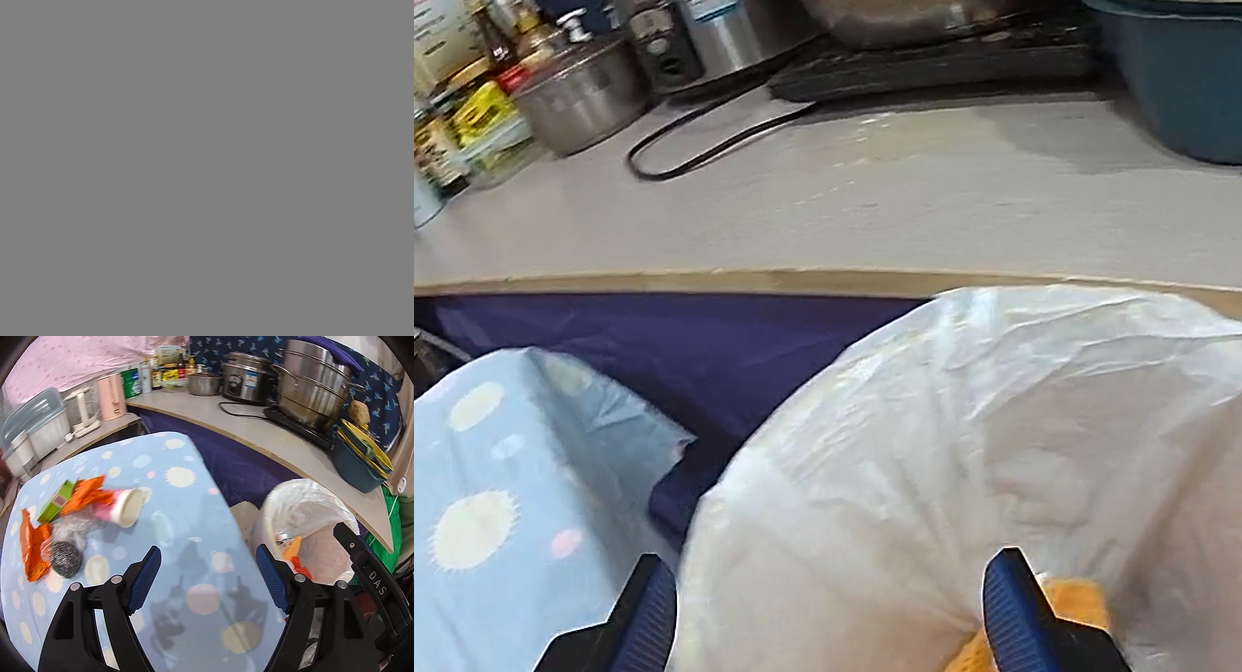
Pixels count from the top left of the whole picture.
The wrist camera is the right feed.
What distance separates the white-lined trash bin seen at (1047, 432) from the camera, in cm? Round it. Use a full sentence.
From the viewpoint of this photo, the white-lined trash bin seen at (1047, 432) is 32 centimeters away.

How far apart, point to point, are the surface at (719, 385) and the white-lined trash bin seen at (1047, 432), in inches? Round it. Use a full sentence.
In the real scene, the surface at (719, 385) and the white-lined trash bin seen at (1047, 432) are separated by 15 inches, point to point.

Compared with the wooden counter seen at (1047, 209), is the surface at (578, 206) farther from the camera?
Yes.

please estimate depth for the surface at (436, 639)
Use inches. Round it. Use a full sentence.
The distance from the camera to the surface at (436, 639) is 11 inches.

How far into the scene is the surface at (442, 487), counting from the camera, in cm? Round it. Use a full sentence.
Measured from the camera, the surface at (442, 487) is 39 centimeters away.

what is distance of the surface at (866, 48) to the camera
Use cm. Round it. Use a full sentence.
The z-distance from the camera to the surface at (866, 48) is 52 centimeters.

